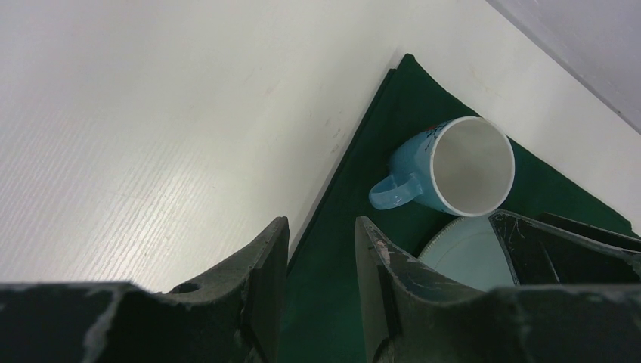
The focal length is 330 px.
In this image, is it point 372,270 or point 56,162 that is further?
point 56,162

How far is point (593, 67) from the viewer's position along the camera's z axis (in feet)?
1.38

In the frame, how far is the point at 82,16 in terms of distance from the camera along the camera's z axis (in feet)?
0.91

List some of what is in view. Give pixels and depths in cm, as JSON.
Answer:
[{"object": "mug", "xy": [453, 170], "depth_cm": 32.8}]

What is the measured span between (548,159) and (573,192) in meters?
0.06

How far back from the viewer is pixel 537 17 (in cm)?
39.2

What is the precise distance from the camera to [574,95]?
436 mm

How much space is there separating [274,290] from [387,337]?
0.135 feet

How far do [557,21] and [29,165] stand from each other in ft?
1.84

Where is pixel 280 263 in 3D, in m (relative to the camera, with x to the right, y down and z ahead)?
(-0.017, 0.029, 0.118)

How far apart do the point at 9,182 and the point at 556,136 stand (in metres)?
0.59

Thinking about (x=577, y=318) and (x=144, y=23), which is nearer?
(x=577, y=318)

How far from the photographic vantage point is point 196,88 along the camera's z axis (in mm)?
303

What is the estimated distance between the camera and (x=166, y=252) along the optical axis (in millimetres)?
297

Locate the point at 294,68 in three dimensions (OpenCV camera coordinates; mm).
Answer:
(-32, -115, 329)

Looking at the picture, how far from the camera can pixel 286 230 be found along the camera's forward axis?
135 millimetres

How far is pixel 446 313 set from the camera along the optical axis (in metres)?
0.04

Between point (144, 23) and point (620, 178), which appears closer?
point (144, 23)
